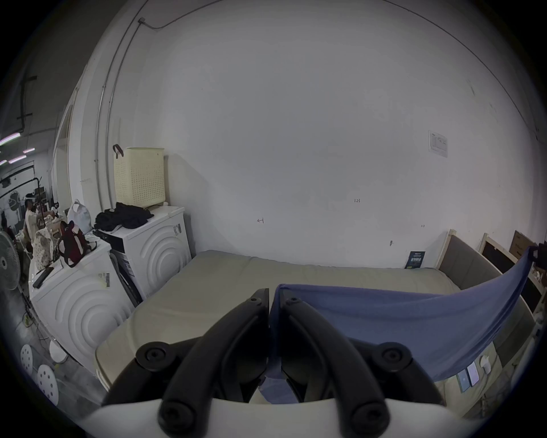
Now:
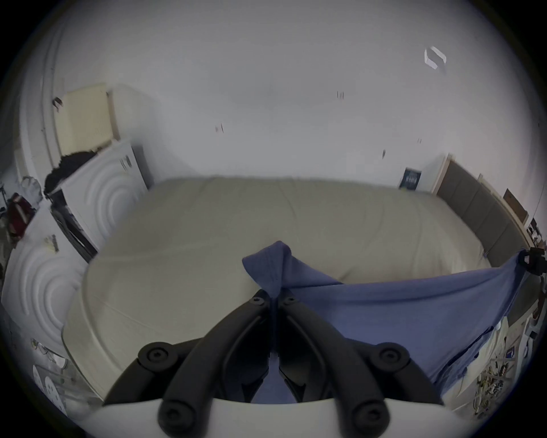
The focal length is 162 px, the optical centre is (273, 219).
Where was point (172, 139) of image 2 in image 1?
[219, 219]
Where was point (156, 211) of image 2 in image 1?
[202, 280]
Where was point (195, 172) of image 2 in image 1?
[236, 250]
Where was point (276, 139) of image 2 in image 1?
[307, 232]
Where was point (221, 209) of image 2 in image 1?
[260, 289]
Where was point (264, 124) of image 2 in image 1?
[298, 220]
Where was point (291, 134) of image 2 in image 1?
[320, 229]
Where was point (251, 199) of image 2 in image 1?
[285, 283]
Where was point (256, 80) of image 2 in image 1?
[294, 183]
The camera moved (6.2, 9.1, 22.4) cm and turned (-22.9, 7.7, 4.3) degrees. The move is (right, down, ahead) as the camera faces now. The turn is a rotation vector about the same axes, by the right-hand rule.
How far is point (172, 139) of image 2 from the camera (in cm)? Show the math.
Match in image 1: (219, 219)
Lens distortion: too large to triangulate
Depth by eye ~ 83.0 cm
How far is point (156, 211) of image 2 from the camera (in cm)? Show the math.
Match in image 1: (202, 280)
Lens distortion: too large to triangulate
Depth by eye ~ 72.7 cm
